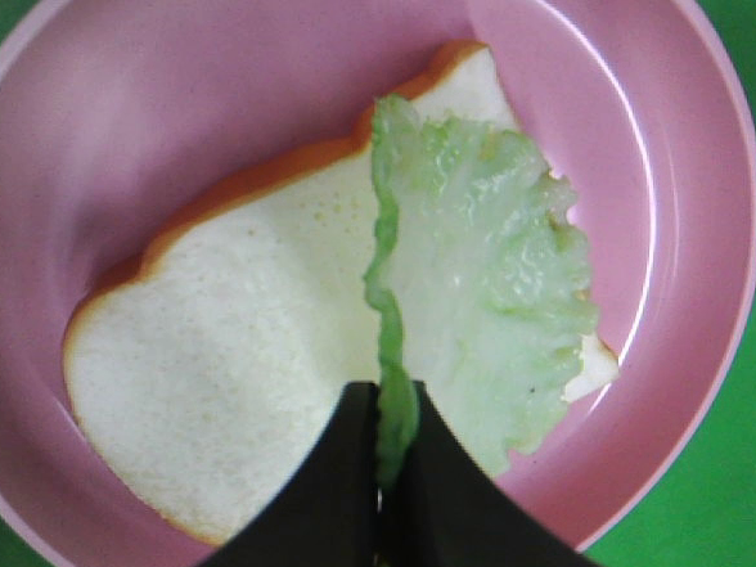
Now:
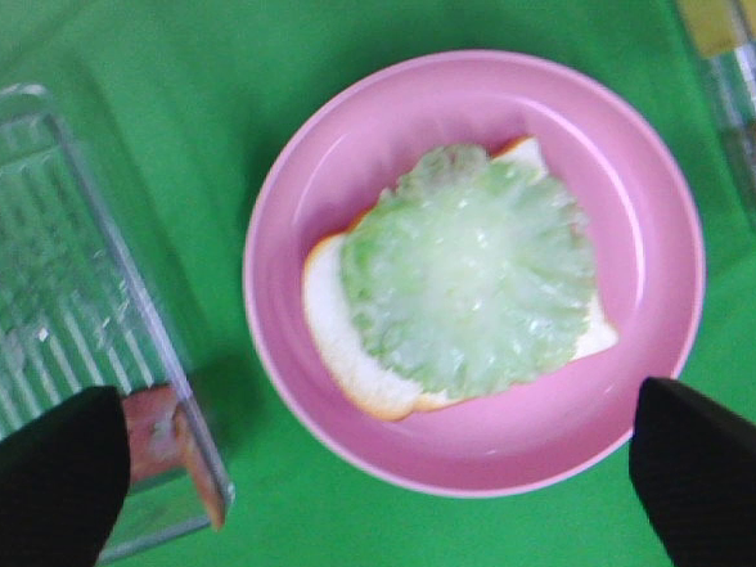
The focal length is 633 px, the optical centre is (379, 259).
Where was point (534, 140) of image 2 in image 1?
[485, 55]
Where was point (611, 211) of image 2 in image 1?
[610, 159]
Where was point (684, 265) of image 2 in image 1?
[730, 244]
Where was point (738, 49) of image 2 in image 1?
out of view
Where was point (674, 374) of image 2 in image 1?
[706, 409]
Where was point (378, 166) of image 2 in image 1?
[187, 128]
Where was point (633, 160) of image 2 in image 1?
[654, 72]
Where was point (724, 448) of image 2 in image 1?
on the gripper
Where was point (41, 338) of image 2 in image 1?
out of view
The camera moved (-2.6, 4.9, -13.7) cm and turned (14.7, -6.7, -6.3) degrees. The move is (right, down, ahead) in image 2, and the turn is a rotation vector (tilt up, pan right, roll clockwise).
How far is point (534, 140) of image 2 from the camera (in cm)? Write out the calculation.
In image 1: (485, 55)
Lens distortion: small
Without the rotation = (485, 55) rotated by (-14.7, 6.7, 6.3) degrees = (569, 237)
Parallax in y = 237 - 140 = 97 px
Pixels from centre = 237 - 259 = -22 px
Depth = (focal length × move down - pixels from centre × move ahead) / parallax = (633 × 4.9 - (-22) × (-13.7)) / 97 = (3101.7 - 301.4) / 97 = 2800.3 / 97 = 28.9 cm
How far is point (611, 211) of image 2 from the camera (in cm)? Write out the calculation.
In image 1: (610, 159)
Lens distortion: small
Without the rotation = (610, 159) rotated by (-14.7, 6.7, 6.3) degrees = (699, 353)
Parallax in y = 353 - 211 = 142 px
Pixels from centre = 353 - 259 = 94 px
Depth = (focal length × move down - pixels from centre × move ahead) / parallax = (633 × 4.9 - 94 × (-13.7)) / 142 = (3101.7 - (-1287.8)) / 142 = 4389.5 / 142 = 30.9 cm
